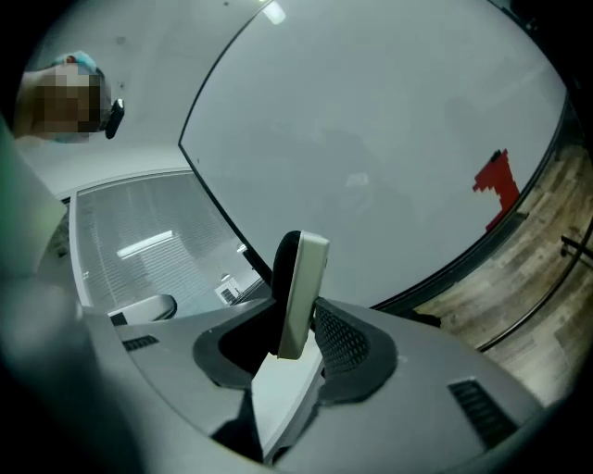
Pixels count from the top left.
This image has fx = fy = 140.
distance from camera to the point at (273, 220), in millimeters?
That's 280 millimeters.

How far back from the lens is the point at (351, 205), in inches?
Around 8.4 inches.

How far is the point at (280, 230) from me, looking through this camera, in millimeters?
The depth is 280 millimeters.

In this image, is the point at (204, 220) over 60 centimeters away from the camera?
yes

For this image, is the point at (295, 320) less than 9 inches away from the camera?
yes

